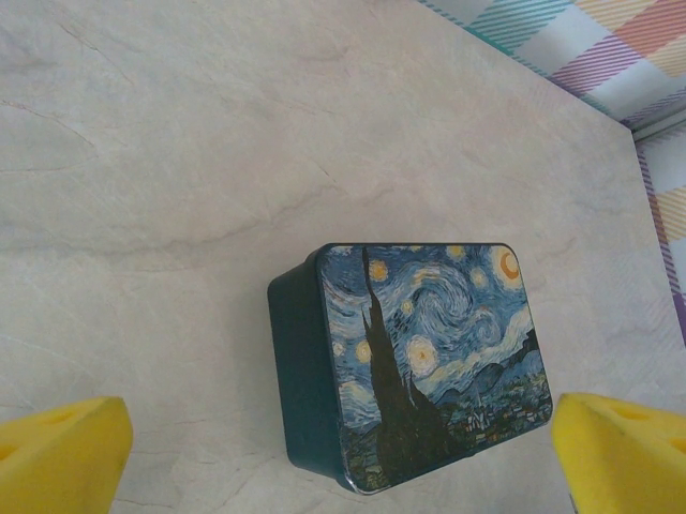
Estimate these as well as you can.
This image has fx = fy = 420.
range to the point at (71,236)	23.2 cm
the point at (310,19) z-depth	37.7 cm
the point at (282,484) depth	25.5 cm
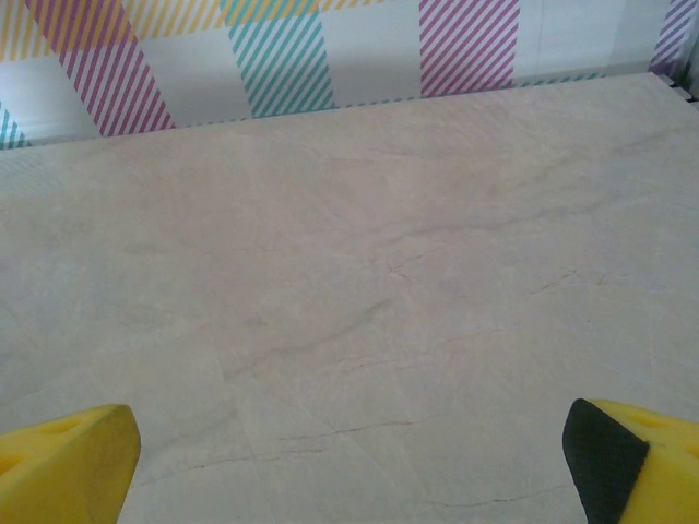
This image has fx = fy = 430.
range to the point at (625,75)	37.7 cm
the point at (566,209) z-depth	26.7 cm
the point at (604,79) depth	37.8 cm
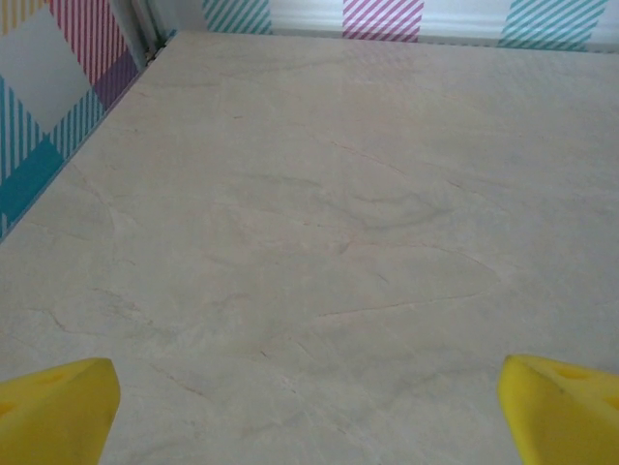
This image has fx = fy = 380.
range to the point at (278,317)	23.6 cm
the point at (409,15) z-depth	41.4 cm
the point at (574,403) depth	6.9 cm
